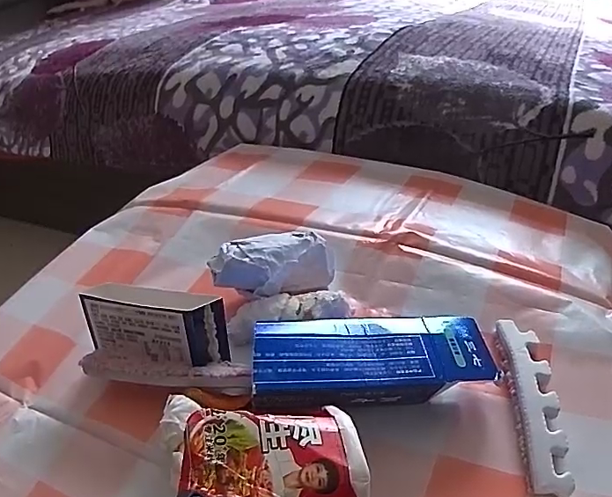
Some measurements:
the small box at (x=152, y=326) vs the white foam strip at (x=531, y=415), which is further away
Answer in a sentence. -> Out of the small box at (x=152, y=326) and the white foam strip at (x=531, y=415), the one further from the camera is the small box.
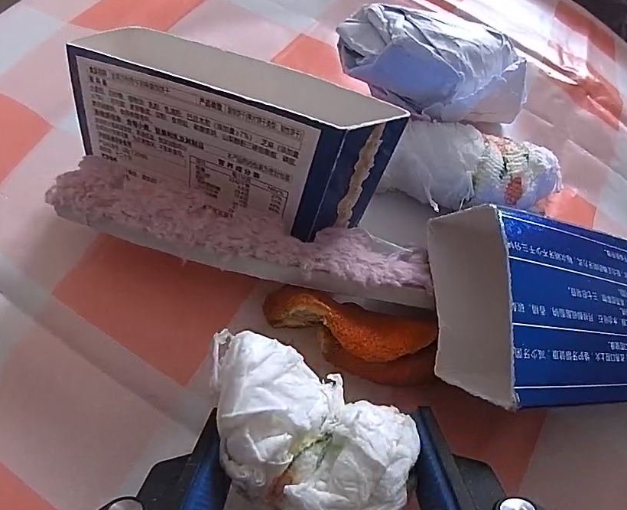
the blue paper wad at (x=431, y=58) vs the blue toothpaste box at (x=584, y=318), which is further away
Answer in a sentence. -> Out of the blue paper wad at (x=431, y=58) and the blue toothpaste box at (x=584, y=318), the one further from the camera is the blue paper wad.
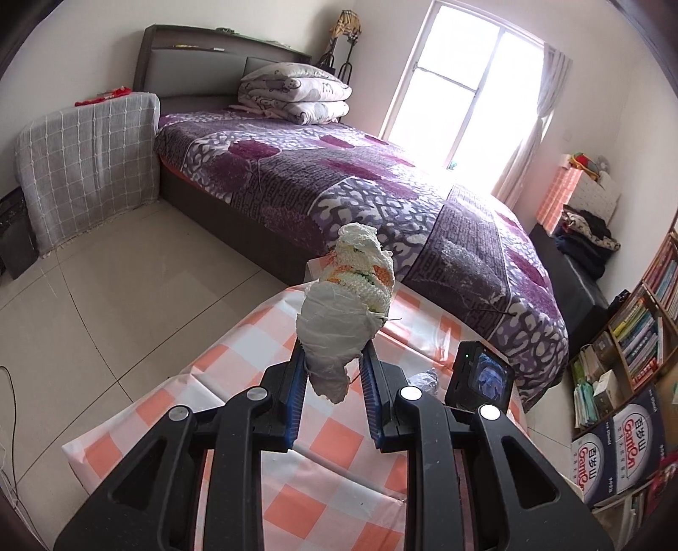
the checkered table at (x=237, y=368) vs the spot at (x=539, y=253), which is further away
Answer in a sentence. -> Out of the checkered table at (x=237, y=368) and the spot at (x=539, y=253), the one further from the camera is the spot at (x=539, y=253).
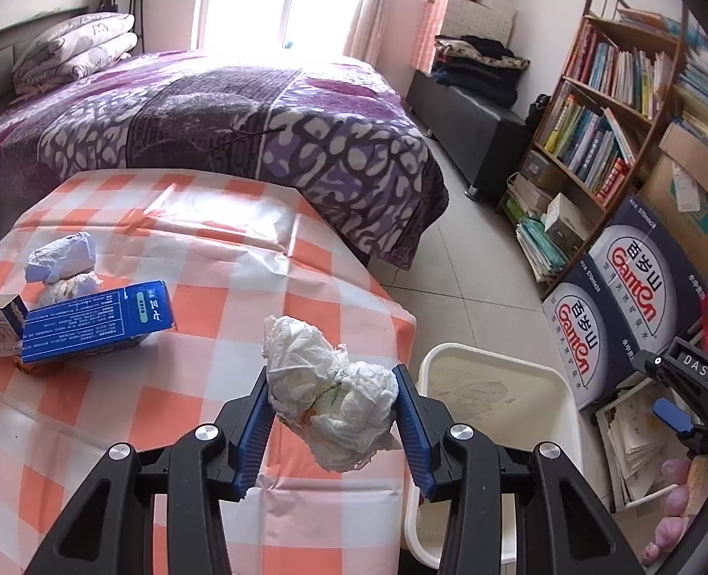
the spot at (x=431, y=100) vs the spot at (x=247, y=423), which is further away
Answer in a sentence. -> Out of the spot at (x=431, y=100) and the spot at (x=247, y=423), the one further from the camera is the spot at (x=431, y=100).
